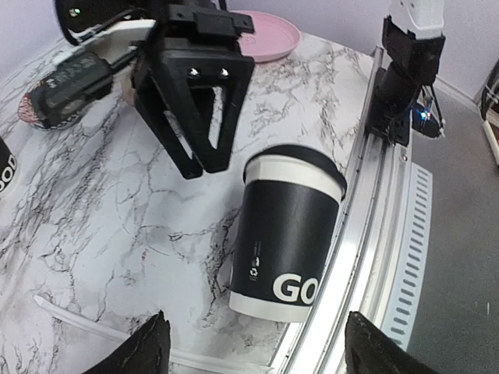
Query: Compute the offset of the cup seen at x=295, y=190 from the fingertips (where they meet when closed) in the camera frame, x right, y down, z forward, in centimeters.
Result: (2.6, -5.4, 7.9)
Query: Using the camera's axis convention (x right, y down, z forward), give the vector in centimeters that goes from the gripper's fingertips to the black lid.
Result: (3.7, -7.9, 8.8)
